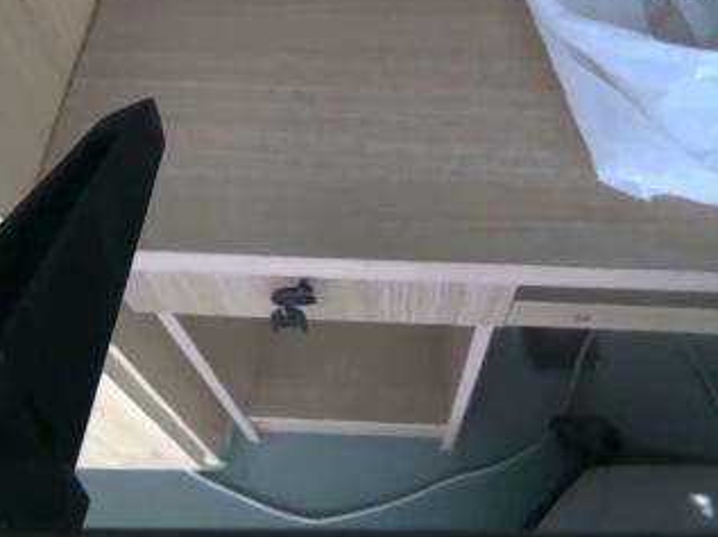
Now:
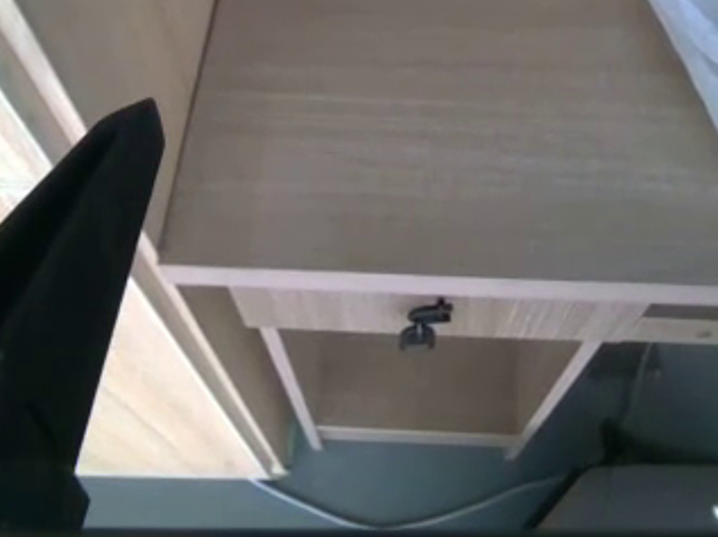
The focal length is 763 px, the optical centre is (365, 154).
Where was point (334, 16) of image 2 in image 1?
[217, 5]
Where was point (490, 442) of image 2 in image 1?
[425, 433]
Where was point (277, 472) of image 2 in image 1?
[211, 463]
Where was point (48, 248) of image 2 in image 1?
on the gripper
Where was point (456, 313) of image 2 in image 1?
[325, 296]
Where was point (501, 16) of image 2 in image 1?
[383, 4]
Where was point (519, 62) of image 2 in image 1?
[395, 48]
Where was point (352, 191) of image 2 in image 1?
[216, 174]
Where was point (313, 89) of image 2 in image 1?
[189, 76]
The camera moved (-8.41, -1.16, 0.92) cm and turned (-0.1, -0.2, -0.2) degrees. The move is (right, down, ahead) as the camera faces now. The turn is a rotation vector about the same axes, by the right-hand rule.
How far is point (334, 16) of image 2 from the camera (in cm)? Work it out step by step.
Match in image 1: (217, 5)
Lens distortion: small
Without the rotation = (217, 5) rotated by (0.1, 0.2, 0.2) degrees = (220, 3)
Parallax in x = 220 - 334 = -114 px
Pixels from centre = 220 - 365 = -145 px
Depth = (focal length · move right - pixels from centre · move ahead) / parallax = (763 · (-8.41) - (-145) · 0.92) / (-114) = (-6416.83 - (-133.4)) / (-114) = -6283.43 / (-114) = 55.1 cm
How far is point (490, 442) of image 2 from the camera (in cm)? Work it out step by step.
Match in image 1: (425, 433)
Lens distortion: small
Without the rotation = (425, 433) rotated by (0.1, 0.2, 0.2) degrees = (427, 432)
Parallax in x = 427 - 490 = -63 px
Pixels from centre = 427 - 365 = 62 px
Depth = (focal length · move right - pixels from centre · move ahead) / parallax = (763 · (-8.41) - 62 · 0.92) / (-63) = (-6416.83 - 57.04) / (-63) = -6473.87 / (-63) = 102.8 cm
